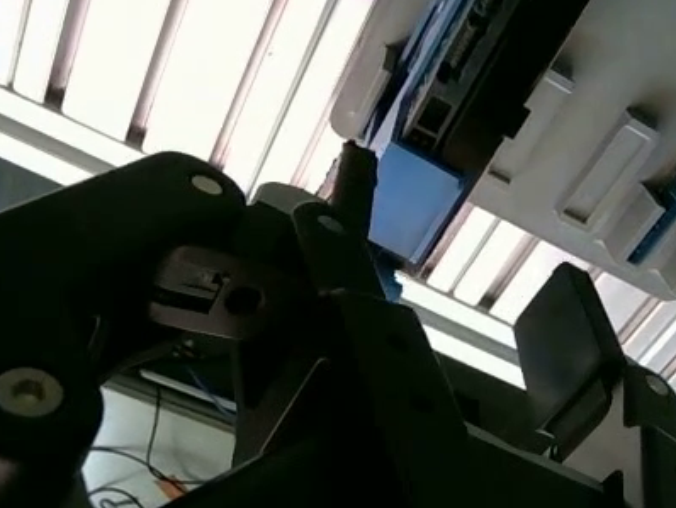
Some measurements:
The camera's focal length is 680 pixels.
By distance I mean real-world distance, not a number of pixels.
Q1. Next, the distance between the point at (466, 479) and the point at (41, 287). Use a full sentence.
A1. The segment joining the point at (466, 479) and the point at (41, 287) has a length of 5.3cm.

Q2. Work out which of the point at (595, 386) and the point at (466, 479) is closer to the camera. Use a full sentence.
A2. Between the point at (466, 479) and the point at (595, 386), the nearer to the camera turns out to be the point at (466, 479).

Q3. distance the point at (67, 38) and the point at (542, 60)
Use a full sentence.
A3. From the point at (67, 38) to the point at (542, 60) it is 24.6cm.

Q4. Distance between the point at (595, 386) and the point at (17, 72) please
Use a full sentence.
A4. The direct distance between the point at (595, 386) and the point at (17, 72) works out to 30.7cm.

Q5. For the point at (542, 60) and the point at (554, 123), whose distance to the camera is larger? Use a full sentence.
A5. Between the point at (542, 60) and the point at (554, 123), the more distant from the lens is the point at (554, 123).

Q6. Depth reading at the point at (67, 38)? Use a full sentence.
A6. Along the camera's viewing axis, the point at (67, 38) is 32.3cm out.

